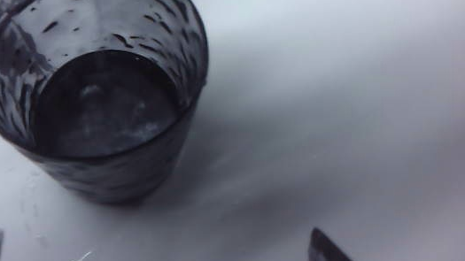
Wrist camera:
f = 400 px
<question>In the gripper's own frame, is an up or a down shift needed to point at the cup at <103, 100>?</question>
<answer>down</answer>
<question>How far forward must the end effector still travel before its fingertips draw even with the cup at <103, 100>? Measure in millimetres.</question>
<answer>114</answer>
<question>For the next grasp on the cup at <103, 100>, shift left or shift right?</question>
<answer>left</answer>
